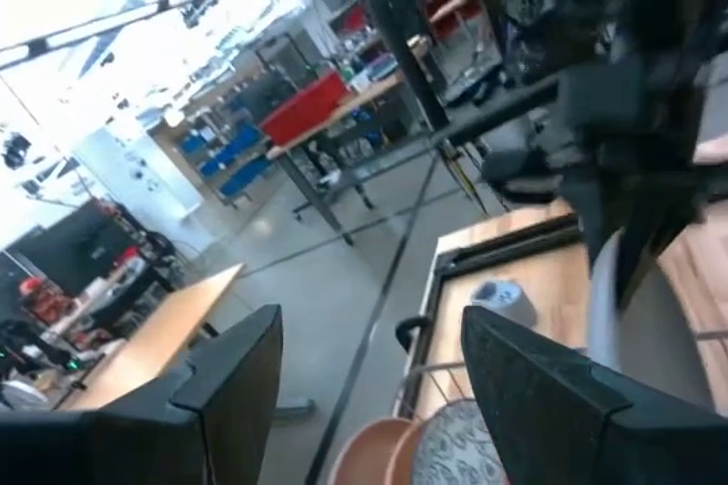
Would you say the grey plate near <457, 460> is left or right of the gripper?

Right

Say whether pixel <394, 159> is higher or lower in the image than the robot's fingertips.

Higher

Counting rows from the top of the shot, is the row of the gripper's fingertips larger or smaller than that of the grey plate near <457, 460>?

Smaller

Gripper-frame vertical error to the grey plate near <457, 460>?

Down by 29.3 cm

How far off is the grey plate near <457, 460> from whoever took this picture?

43.3 cm

